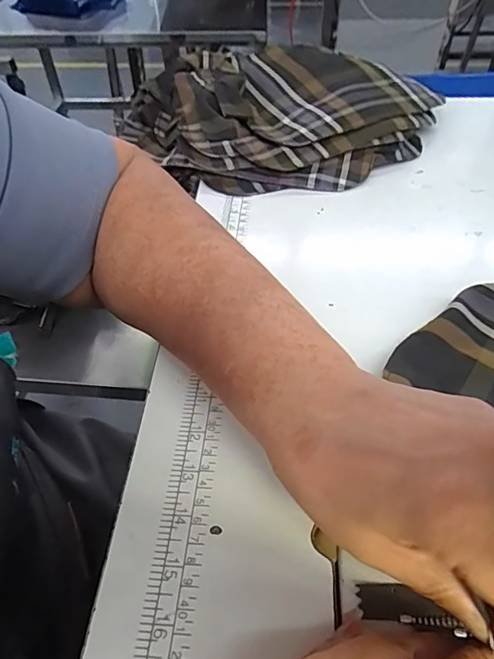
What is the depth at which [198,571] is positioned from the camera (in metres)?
0.197

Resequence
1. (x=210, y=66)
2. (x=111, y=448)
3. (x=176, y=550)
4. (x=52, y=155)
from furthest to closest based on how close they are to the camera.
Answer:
(x=210, y=66), (x=111, y=448), (x=52, y=155), (x=176, y=550)

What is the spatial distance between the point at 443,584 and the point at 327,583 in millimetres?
50

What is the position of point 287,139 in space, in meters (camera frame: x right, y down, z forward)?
(0.038, -0.167, 0.461)

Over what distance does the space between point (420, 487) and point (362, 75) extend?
1.598ft

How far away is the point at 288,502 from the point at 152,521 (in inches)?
2.70

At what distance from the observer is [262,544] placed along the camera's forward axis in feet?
0.677

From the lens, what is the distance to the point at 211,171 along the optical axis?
45.7 centimetres

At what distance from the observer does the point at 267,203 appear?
451 millimetres

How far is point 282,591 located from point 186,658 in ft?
0.159

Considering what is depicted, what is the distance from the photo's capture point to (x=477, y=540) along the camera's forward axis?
13.1cm

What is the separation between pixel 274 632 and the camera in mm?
176

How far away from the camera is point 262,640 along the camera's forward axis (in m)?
0.175

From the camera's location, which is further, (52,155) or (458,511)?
(52,155)

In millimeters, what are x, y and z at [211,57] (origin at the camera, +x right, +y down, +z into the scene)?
(-37, -280, 555)

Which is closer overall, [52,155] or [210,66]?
[52,155]

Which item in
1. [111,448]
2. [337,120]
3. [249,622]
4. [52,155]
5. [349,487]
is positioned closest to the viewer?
[349,487]

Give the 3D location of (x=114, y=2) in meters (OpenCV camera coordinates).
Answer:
(-0.384, -0.930, 1.561)

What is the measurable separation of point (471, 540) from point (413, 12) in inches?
74.79

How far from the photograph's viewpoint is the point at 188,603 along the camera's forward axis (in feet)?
0.614

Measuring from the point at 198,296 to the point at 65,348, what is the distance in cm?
53.5

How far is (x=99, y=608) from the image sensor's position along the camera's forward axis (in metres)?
0.187

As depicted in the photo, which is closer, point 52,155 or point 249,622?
point 249,622
